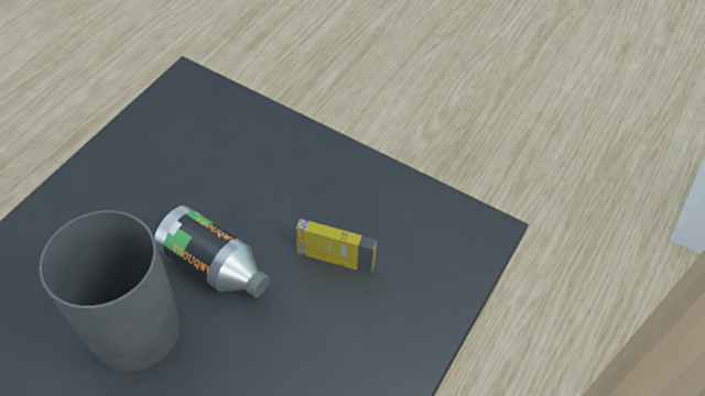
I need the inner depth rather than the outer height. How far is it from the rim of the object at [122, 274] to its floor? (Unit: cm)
17 cm

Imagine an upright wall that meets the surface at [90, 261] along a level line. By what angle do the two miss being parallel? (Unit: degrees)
1 deg

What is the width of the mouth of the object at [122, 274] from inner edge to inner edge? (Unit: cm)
11 cm

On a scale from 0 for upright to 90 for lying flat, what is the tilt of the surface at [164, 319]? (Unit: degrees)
2 deg

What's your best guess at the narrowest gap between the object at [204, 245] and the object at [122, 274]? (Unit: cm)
4 cm

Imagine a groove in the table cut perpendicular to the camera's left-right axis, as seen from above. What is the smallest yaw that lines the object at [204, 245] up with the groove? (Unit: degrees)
58 deg

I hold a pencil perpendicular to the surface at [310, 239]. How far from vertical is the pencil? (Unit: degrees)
90 deg

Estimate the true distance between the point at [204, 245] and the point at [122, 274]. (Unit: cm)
10 cm

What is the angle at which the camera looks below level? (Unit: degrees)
55 deg

